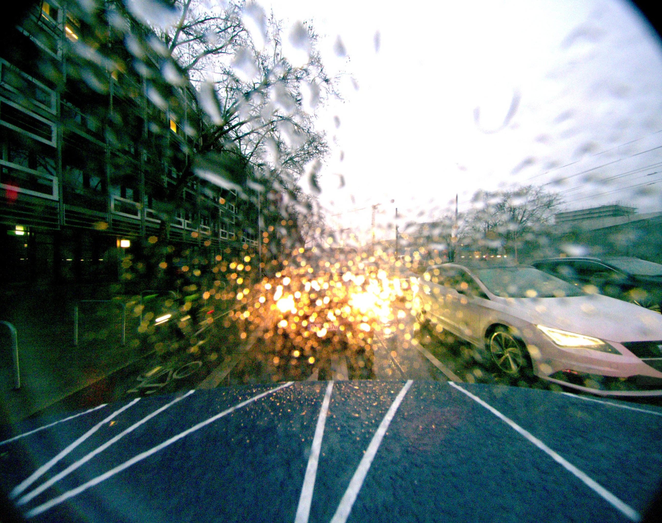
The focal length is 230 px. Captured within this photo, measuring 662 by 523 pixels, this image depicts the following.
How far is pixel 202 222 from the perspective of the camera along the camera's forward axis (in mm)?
27088

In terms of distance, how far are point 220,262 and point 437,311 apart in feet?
103

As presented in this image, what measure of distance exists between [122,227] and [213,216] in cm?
1410

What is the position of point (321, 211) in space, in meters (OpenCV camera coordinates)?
(-2.94, -14.21, 62.99)

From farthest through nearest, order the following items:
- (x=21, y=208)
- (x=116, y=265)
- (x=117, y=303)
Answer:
1. (x=116, y=265)
2. (x=21, y=208)
3. (x=117, y=303)

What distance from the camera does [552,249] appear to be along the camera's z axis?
43.6m

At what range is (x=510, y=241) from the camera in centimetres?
6568

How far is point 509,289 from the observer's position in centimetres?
442

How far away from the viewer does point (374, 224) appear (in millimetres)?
46840

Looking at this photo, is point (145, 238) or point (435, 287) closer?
point (435, 287)

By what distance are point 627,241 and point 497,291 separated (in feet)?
130

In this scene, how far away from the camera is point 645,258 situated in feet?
99.6

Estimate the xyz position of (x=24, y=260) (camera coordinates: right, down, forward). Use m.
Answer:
(-19.32, -0.20, 14.59)

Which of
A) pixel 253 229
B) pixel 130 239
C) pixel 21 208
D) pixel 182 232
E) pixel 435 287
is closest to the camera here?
pixel 435 287

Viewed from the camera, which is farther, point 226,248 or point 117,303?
point 226,248

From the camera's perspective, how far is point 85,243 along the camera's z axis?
62.9 ft

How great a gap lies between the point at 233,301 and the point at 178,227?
1436 centimetres

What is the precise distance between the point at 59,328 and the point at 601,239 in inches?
2224

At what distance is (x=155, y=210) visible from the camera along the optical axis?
19430 millimetres

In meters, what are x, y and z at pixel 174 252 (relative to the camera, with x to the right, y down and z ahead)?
(-15.72, -1.15, 23.16)

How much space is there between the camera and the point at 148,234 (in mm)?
16605

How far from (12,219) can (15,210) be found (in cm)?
144

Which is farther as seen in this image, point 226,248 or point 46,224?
point 226,248
